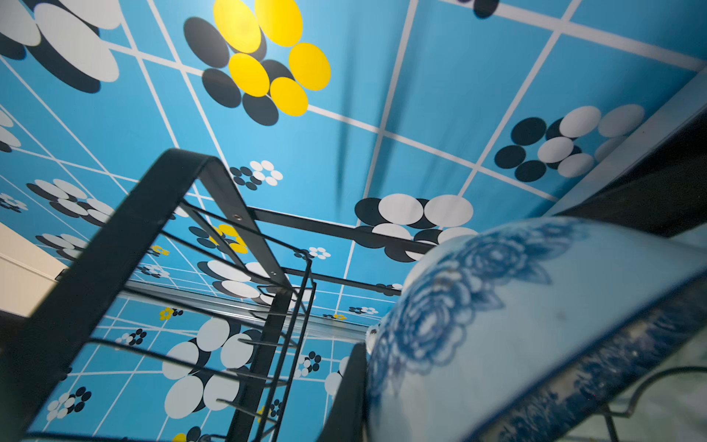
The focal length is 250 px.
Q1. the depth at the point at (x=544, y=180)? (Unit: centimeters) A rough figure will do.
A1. Somewhere near 24cm.

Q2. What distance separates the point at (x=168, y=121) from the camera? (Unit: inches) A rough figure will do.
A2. The depth is 10in.

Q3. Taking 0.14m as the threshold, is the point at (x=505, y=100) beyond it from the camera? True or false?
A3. true

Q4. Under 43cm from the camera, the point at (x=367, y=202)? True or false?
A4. true

